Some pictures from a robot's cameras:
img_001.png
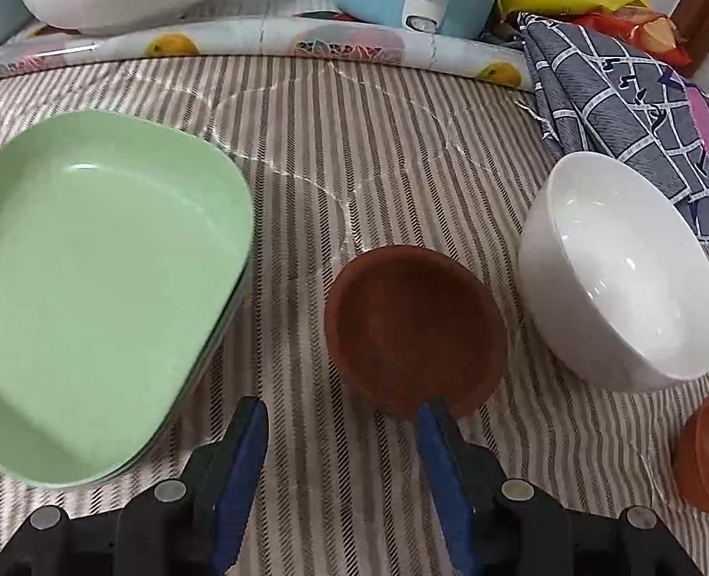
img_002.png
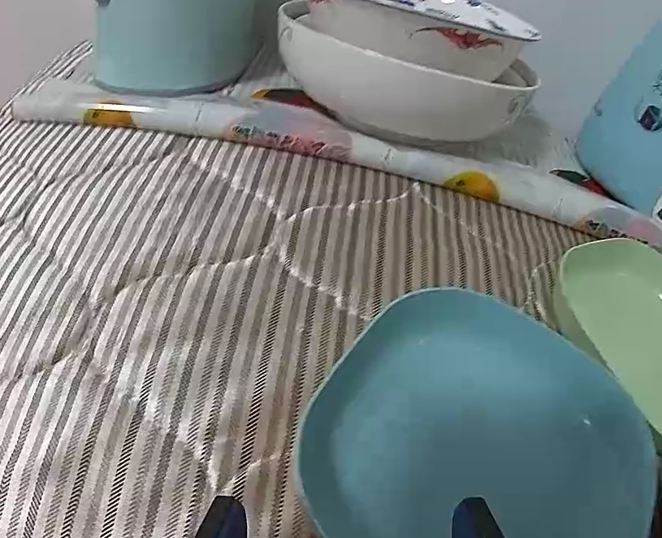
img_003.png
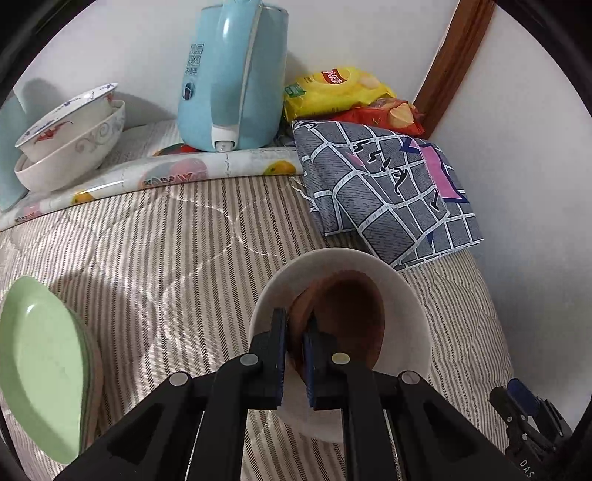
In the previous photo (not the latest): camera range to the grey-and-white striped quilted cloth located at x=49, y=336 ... 20 centimetres.
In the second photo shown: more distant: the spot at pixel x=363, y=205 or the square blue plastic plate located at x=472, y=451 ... The spot at pixel x=363, y=205.
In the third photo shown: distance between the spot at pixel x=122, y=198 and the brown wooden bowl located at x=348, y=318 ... 26 centimetres.
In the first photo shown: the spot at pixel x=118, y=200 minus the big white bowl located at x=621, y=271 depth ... -4 centimetres.
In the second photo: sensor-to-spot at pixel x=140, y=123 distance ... 31 centimetres.
